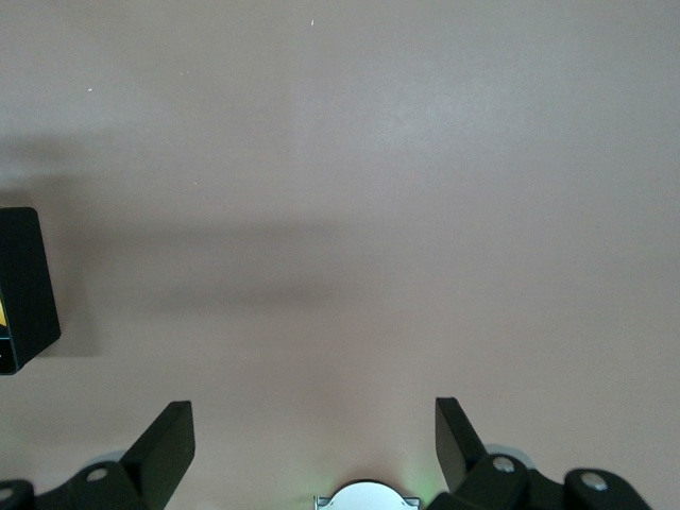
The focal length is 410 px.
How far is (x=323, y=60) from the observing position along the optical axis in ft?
1.882

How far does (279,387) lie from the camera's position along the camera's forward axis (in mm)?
698

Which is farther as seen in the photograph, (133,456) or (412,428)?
(412,428)

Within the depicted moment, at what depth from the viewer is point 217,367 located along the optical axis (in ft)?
2.282

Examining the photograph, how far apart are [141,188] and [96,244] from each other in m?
0.125

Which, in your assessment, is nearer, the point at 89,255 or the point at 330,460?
the point at 89,255

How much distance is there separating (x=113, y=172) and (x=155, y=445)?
0.619 m

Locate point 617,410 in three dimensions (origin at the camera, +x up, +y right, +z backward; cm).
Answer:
(-25.4, 45.3, -67.0)

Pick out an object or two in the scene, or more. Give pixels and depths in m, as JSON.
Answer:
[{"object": "table", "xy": [372, 159], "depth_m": 0.602}]

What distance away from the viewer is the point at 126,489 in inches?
3.85

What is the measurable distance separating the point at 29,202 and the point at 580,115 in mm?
842

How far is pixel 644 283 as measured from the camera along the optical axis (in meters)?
0.619

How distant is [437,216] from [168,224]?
416 millimetres

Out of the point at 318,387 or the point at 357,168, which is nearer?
the point at 357,168

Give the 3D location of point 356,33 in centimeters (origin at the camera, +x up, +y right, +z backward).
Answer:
(30.8, 1.9, -56.3)

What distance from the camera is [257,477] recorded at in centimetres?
74.4

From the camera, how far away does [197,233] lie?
643 mm

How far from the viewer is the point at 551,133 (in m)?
0.578
